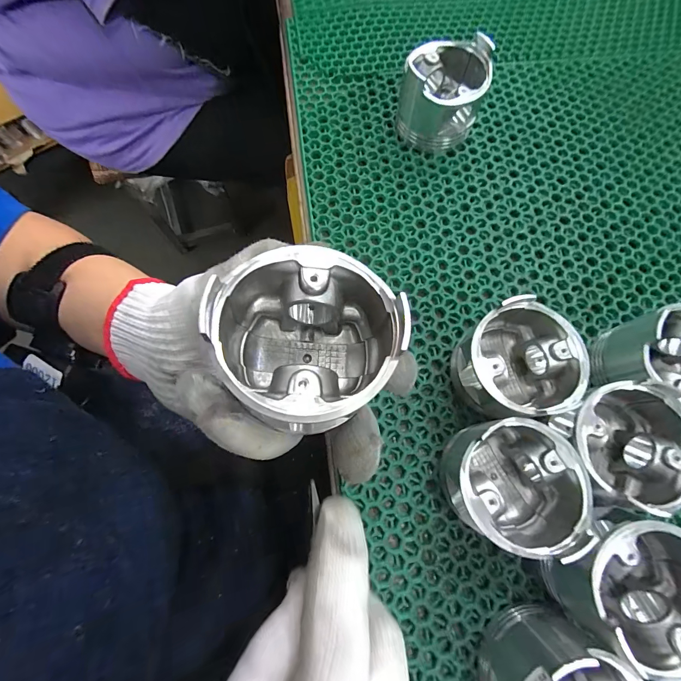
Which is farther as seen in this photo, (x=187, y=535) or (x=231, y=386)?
(x=187, y=535)

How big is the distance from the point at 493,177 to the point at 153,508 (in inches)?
15.04

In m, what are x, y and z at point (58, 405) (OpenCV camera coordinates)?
(-0.153, 0.035, 0.185)

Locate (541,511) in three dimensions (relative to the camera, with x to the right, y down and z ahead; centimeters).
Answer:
(12.4, 10.6, 21.0)

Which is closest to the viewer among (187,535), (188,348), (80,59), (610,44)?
(188,348)

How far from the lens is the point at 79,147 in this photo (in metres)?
0.580

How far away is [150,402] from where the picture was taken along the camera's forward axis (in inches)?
13.00

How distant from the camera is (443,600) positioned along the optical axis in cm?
21.5

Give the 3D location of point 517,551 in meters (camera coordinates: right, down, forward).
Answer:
(0.094, 0.111, 0.180)

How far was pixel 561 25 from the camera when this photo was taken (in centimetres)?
36.2

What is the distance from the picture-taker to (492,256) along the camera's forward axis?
0.929ft

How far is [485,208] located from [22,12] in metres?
0.591

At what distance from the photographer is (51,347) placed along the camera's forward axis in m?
0.224

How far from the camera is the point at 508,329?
0.807 ft

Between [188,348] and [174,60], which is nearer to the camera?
[188,348]

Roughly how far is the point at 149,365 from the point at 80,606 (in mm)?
111

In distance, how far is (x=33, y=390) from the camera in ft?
0.578

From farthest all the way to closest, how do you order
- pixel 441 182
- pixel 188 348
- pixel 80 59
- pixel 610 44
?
pixel 80 59 > pixel 610 44 > pixel 441 182 > pixel 188 348

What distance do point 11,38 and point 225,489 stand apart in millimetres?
619

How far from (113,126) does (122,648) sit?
2.233 ft

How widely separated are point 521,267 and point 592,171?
0.125 metres

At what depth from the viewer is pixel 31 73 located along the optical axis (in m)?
0.473

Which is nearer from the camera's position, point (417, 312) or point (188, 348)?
point (188, 348)
